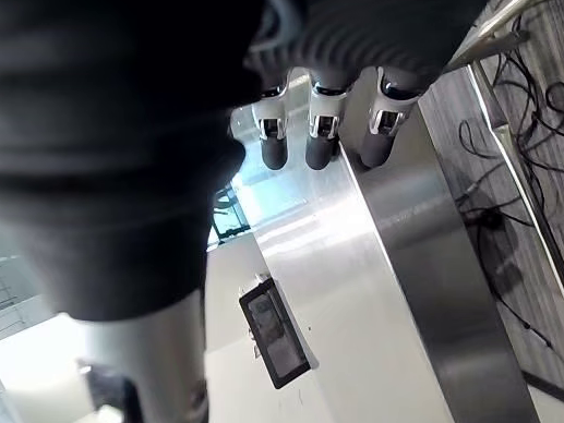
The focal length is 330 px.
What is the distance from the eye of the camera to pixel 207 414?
74 mm

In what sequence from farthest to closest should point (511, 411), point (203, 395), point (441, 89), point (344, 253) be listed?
point (441, 89), point (344, 253), point (511, 411), point (203, 395)

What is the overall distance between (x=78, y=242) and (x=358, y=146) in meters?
0.103

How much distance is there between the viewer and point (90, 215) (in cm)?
5.0

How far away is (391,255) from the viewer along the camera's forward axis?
124 millimetres

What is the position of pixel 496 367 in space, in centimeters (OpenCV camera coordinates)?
(7.9, 5.8, 12.2)

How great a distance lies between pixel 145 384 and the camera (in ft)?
0.205

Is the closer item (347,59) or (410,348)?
(347,59)

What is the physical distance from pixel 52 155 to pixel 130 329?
3.3 centimetres

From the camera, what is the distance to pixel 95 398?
2.49 inches

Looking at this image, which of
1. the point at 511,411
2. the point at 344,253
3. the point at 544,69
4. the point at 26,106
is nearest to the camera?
the point at 26,106

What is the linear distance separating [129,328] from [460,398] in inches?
4.93

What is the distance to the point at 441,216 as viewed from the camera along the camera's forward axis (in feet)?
0.404

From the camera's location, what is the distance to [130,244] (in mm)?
55

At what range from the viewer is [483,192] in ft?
3.173

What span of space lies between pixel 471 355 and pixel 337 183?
8.5 centimetres

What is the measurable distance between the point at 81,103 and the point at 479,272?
0.131 m

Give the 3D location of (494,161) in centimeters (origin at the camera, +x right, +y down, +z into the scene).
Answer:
(55.7, -12.9, 89.9)

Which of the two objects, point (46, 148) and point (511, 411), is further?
point (511, 411)

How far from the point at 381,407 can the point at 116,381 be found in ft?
0.597

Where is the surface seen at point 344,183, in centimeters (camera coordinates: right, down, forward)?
(2.6, -1.2, 14.3)

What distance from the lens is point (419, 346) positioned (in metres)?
0.128

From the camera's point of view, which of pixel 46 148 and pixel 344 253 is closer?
pixel 46 148
